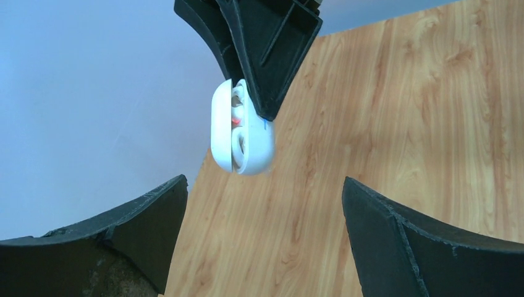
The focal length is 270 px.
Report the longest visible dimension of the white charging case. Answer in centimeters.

approximately 6.5 cm

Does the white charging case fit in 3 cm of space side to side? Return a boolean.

false

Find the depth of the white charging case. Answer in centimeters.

approximately 17.5 cm

